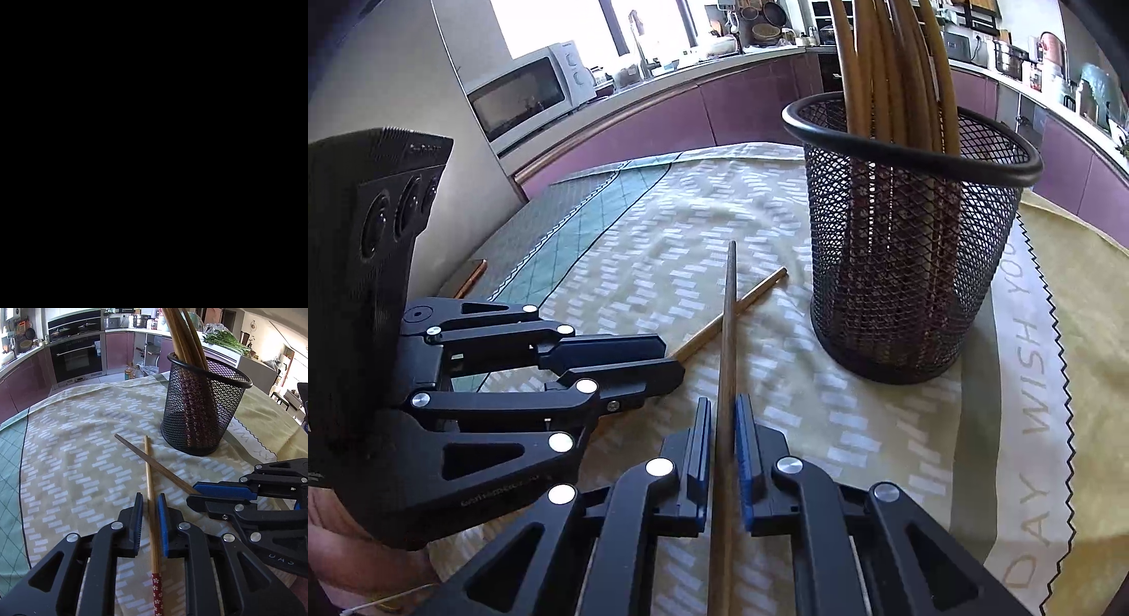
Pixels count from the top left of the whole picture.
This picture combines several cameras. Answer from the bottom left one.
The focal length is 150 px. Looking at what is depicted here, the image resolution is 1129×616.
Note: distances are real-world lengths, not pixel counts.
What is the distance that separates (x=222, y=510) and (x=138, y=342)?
2.095 meters

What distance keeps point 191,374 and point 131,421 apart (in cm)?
11.0

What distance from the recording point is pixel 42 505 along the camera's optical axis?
110 mm

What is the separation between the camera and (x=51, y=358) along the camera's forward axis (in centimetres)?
125.6

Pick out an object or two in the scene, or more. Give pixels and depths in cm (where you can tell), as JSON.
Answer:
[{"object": "light chopstick", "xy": [149, 478], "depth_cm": 13.9}, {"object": "mesh cup", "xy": [203, 412]}]

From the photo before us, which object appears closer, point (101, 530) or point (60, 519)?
point (101, 530)

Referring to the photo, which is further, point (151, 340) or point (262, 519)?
point (151, 340)

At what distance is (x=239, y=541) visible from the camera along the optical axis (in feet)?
0.198

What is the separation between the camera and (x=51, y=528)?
0.099m

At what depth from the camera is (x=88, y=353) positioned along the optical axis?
5.026 ft

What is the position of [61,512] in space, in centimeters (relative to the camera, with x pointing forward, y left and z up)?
(11.0, 8.6, -4.8)

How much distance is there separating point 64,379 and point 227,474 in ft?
8.042

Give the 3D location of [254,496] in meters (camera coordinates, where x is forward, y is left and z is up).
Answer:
(0.098, -0.083, -0.029)

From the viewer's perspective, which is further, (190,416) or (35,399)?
(35,399)

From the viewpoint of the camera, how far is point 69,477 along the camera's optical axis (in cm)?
13.2

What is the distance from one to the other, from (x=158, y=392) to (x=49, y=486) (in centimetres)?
22.8

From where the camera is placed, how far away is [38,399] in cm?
109.8

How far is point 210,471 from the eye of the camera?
15.3 centimetres
